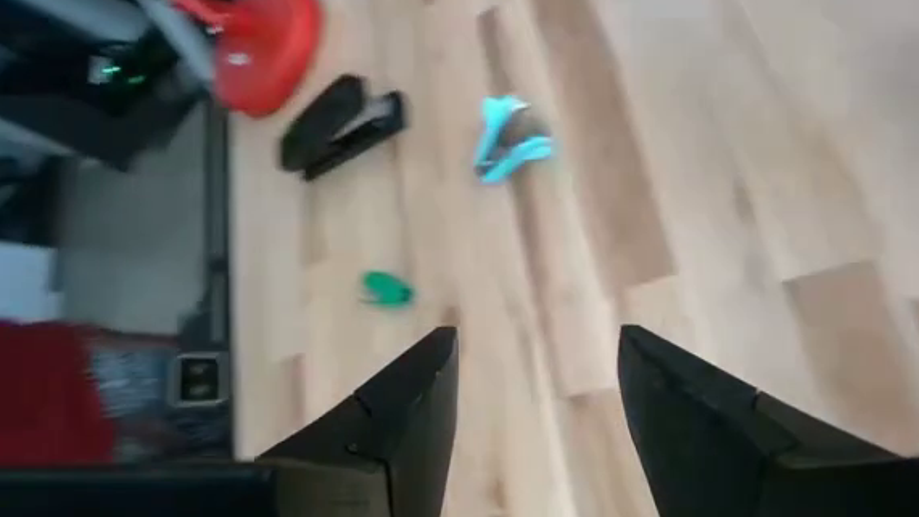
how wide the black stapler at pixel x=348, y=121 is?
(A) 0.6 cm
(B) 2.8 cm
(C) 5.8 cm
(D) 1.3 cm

C

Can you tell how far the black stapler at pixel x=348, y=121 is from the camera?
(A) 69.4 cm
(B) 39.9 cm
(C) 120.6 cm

B

